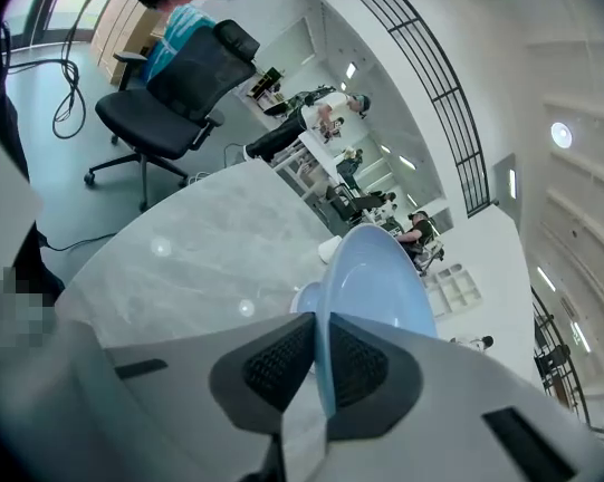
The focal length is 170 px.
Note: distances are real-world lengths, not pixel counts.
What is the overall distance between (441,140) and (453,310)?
10.924ft

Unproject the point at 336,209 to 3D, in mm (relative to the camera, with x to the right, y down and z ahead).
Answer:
(494, -457, 2334)

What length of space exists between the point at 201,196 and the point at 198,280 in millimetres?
193

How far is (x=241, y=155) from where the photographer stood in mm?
1857

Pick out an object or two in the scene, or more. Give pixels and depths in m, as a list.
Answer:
- light blue plate [303, 298]: 0.427 m

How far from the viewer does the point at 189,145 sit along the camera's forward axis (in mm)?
704

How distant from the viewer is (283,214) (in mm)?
590

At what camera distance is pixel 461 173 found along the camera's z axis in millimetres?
2650

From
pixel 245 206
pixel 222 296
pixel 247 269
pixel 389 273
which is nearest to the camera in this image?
pixel 389 273

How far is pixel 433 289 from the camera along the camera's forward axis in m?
2.843

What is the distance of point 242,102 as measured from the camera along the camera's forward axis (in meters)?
2.906

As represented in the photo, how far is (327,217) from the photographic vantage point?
126.30 inches

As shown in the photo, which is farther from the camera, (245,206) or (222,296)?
(245,206)

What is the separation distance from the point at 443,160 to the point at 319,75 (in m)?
4.373

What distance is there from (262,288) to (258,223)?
18.5 centimetres

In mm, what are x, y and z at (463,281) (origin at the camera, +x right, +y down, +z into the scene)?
(3165, 873, 2420)

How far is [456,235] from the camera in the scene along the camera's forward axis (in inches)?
119.95

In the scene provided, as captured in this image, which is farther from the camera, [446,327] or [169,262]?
[446,327]
